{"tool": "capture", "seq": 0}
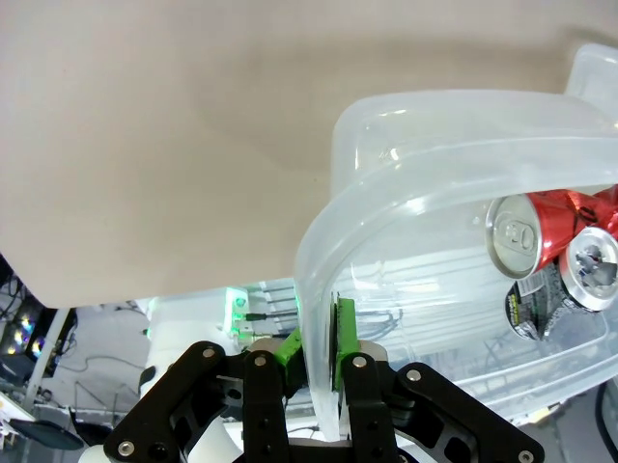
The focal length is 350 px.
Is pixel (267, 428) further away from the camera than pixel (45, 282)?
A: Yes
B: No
B

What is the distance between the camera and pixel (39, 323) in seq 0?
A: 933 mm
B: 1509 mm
B

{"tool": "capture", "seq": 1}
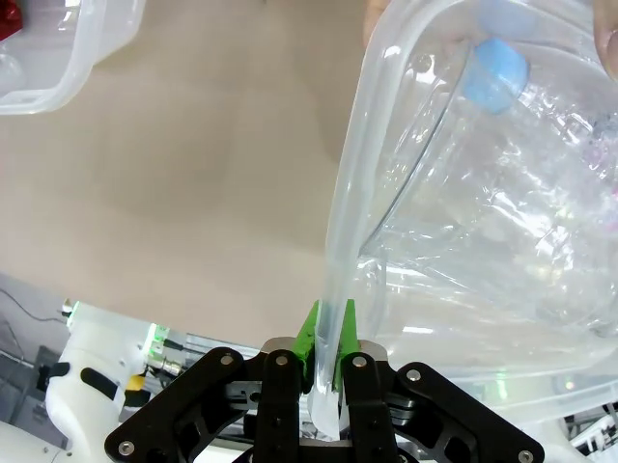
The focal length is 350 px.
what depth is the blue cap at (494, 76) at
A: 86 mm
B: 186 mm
B

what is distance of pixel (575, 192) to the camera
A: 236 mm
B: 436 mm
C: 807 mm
A

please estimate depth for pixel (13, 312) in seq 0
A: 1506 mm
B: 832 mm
A

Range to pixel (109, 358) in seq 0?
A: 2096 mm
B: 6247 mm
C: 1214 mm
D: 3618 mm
A

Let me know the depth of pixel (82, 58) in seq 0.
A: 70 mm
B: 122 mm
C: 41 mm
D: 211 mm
D

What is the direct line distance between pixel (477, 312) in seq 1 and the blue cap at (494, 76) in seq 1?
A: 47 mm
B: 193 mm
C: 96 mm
B

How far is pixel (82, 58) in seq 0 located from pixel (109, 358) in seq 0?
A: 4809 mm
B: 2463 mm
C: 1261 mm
B

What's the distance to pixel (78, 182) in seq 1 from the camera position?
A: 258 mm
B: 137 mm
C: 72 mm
A

